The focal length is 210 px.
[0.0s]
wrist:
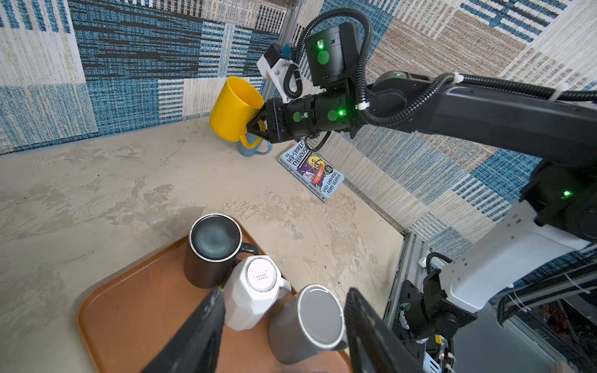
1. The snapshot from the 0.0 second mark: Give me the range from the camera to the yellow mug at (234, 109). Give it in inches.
Around 15.2 in.
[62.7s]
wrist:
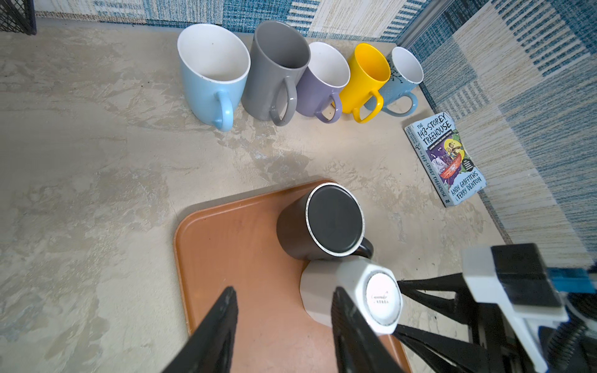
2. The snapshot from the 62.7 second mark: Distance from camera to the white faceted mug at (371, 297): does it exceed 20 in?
No
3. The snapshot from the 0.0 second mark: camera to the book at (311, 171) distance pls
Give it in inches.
26.5 in from the camera.
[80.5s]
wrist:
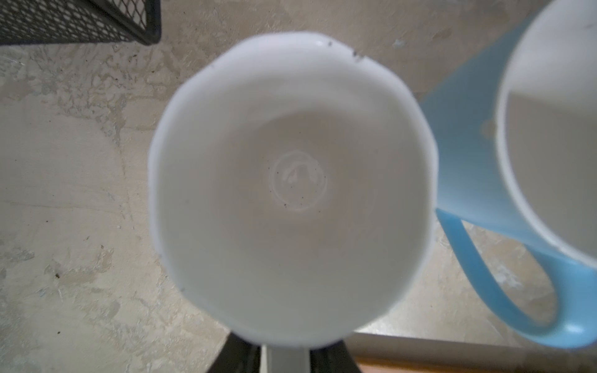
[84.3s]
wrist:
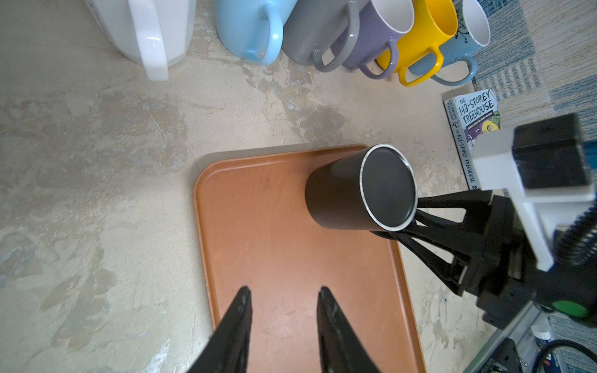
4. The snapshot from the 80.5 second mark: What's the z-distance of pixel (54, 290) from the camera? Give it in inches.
About 7.8 in from the camera.
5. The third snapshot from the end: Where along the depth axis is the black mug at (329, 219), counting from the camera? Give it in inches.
It's about 9.4 in away.
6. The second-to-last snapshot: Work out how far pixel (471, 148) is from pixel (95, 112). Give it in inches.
I'd say 10.5 in.
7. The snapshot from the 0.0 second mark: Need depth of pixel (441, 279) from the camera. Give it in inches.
Its depth is about 15.0 in.
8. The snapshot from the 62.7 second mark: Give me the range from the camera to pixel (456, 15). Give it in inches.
I'd estimate 21.5 in.
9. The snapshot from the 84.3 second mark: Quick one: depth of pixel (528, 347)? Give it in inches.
It's about 17.8 in away.
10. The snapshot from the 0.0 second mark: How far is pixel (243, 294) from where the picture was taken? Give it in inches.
Roughly 11.2 in.
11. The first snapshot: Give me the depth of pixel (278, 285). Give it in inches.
I'd estimate 11.9 in.
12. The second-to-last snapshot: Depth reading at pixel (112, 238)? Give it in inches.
About 7.5 in.
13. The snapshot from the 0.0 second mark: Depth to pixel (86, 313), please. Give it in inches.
The depth is 11.2 in.
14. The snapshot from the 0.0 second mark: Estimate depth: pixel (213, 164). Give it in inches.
Around 22.0 in.
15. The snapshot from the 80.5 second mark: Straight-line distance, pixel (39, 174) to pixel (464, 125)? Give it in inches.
Roughly 12.5 in in a straight line.
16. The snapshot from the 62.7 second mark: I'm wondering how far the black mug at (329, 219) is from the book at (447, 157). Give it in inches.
Around 16.9 in.
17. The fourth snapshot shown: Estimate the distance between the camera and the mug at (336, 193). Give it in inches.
About 8.6 in from the camera.
